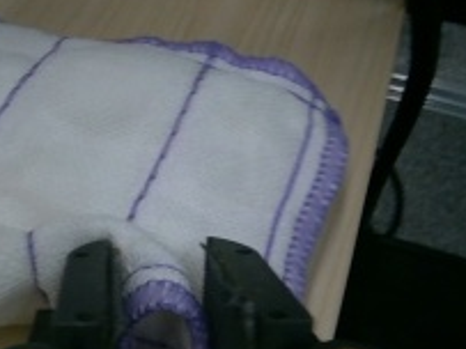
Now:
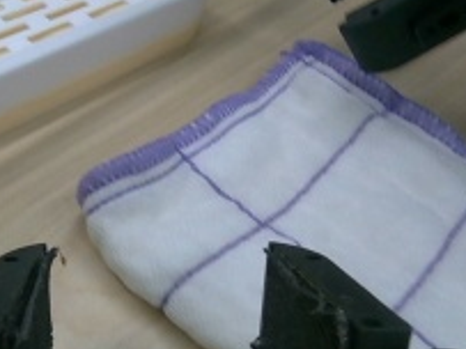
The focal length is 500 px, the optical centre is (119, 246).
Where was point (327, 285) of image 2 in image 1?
on the gripper
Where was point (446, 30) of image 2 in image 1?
moved
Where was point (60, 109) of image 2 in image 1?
out of view
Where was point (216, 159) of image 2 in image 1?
out of view
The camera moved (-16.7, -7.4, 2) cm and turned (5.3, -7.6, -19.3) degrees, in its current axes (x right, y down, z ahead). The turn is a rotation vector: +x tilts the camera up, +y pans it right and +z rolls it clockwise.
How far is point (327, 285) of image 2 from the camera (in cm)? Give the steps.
Same point in image 1: it moves with the camera, so can't triangulate
Depth ≈ 8.2 cm
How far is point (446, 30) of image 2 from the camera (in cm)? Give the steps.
Same point in image 1: it moved, so can't triangulate
Depth ≈ 16.0 cm
